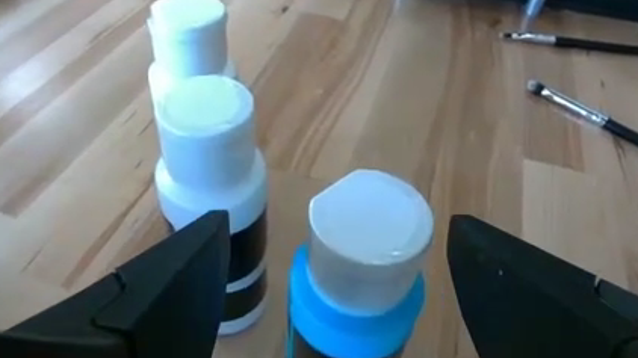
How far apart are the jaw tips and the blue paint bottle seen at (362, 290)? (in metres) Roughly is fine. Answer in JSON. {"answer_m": 0.01}
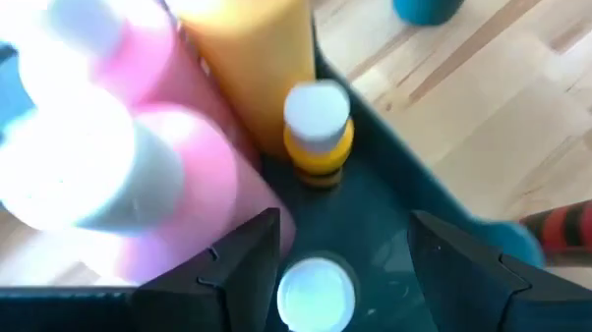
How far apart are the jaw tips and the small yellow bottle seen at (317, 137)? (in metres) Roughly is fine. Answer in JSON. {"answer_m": 0.04}
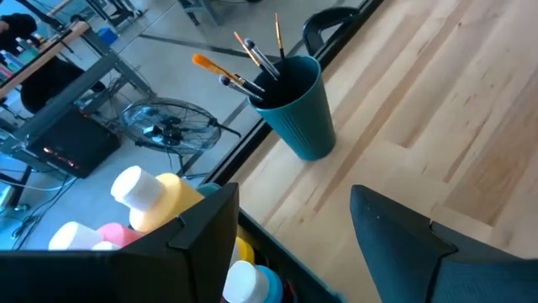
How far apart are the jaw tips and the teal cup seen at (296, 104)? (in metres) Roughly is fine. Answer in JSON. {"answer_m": 0.16}
